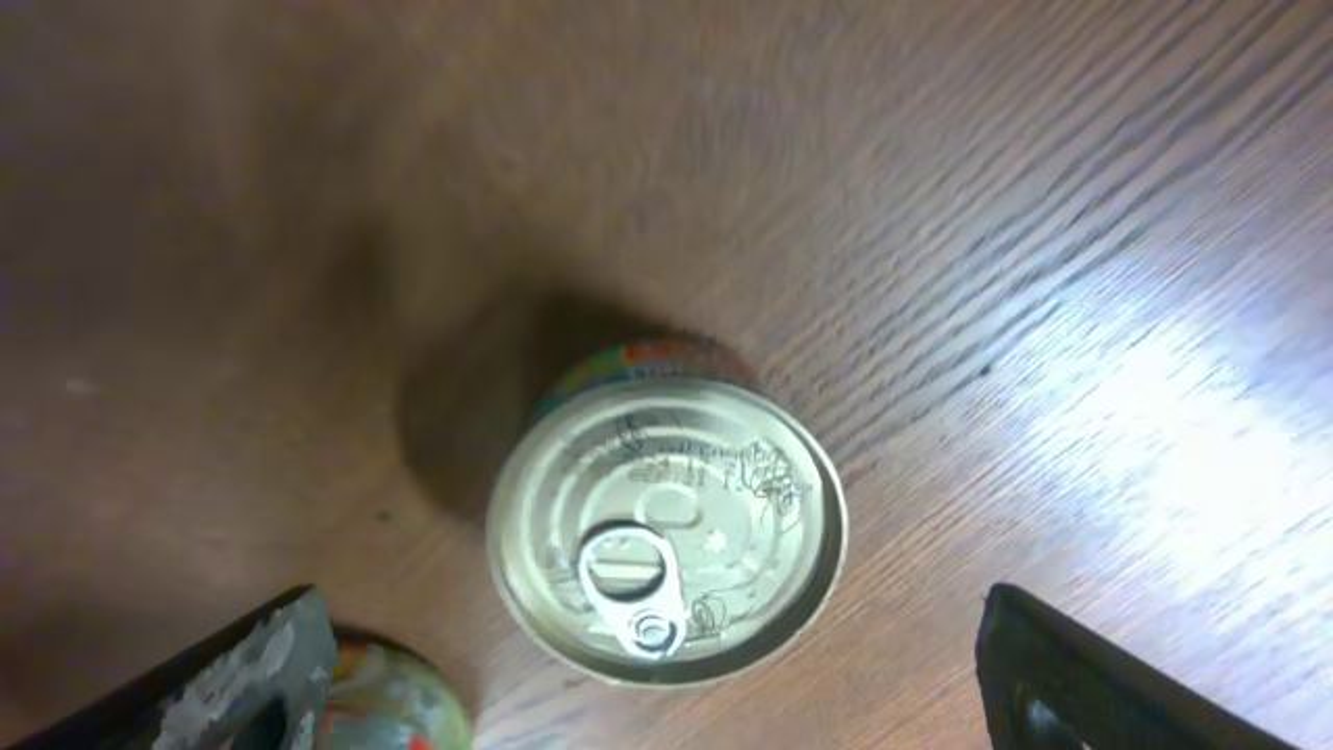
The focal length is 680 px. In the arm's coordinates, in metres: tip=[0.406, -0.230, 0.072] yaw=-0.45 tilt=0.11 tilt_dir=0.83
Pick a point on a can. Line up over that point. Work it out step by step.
Can: pixel (667, 532)
Where the gripper would land: (653, 466)
Gap right in the image ≈ 0.003 m
Gap up in the image ≈ -0.014 m
Image right, in the arm's axes = (cos(yaw), sin(yaw)) = (cos(-0.45), sin(-0.45)) = (0.900, -0.435)
Image up, in the arm's axes = (-sin(yaw), cos(yaw)) = (0.435, 0.900)
Move = gap right × image right + gap up × image up = 0.003 × (0.900, -0.435) + (-0.014) × (0.435, 0.900) = (-0.003, -0.014) m
Target = tip + move = (0.406, -0.230) + (-0.003, -0.014) = (0.403, -0.244) m
Distance to move = √((-0.003)² + (-0.014)²) = 0.014 m
Lined up before moving (within 0.02 m)? 0.014 < 0.02, so yes
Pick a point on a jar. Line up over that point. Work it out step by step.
Jar: pixel (396, 709)
Where the gripper would land: (653, 466)
Gap right in the image ≈ -0.066 m
Gap up in the image ≈ -0.076 m
Image right, in the arm's axes = (cos(yaw), sin(yaw)) = (cos(-0.45), sin(-0.45)) = (0.900, -0.435)
Image up, in the arm's axes = (-sin(yaw), cos(yaw)) = (0.435, 0.900)
Move = gap right × image right + gap up × image up = -0.066 × (0.900, -0.435) + (-0.076) × (0.435, 0.900) = (-0.092, -0.040) m
Target = tip + move = (0.406, -0.230) + (-0.092, -0.040) = (0.314, -0.270) m
Distance to move = √((-0.092)² + (-0.040)²) = 0.100 m
Lined up before moving (within 0.02 m)? 0.100 ≥ 0.02, so no
